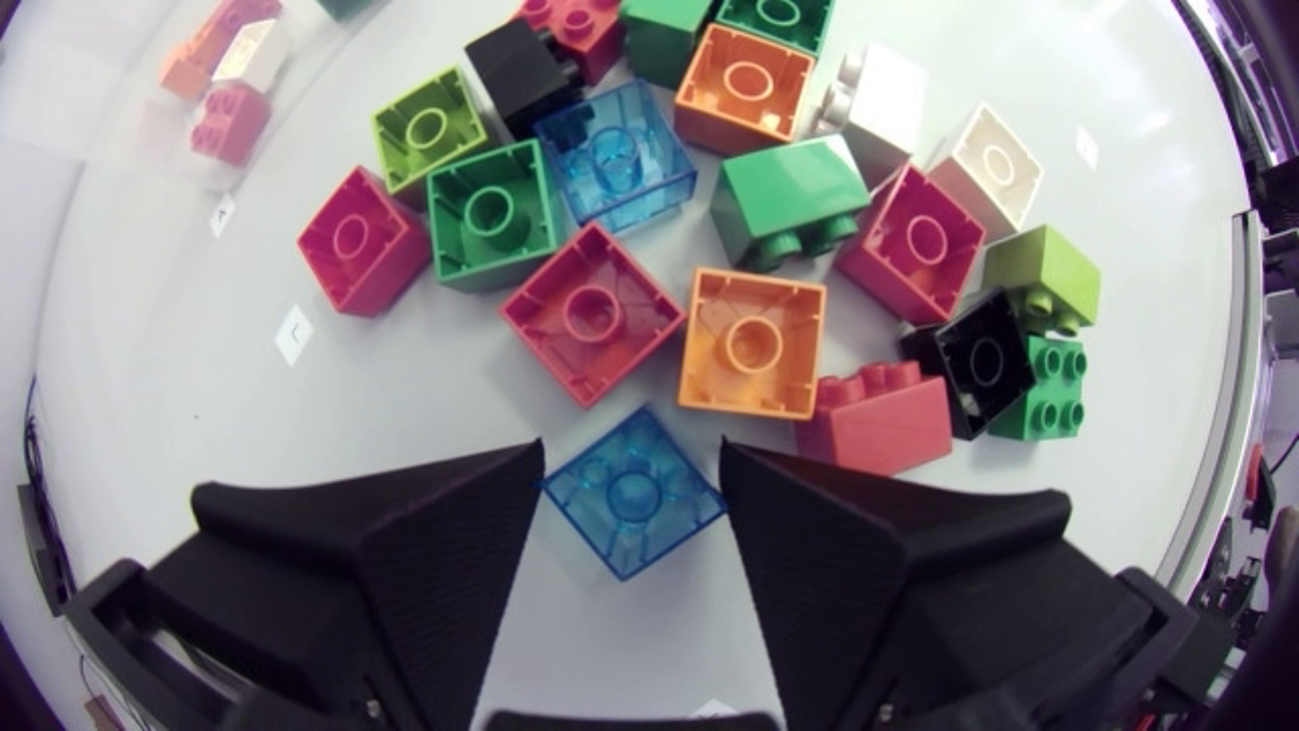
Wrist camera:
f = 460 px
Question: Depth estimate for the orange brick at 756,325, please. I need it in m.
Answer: 0.104

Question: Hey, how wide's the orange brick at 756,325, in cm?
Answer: 3.1

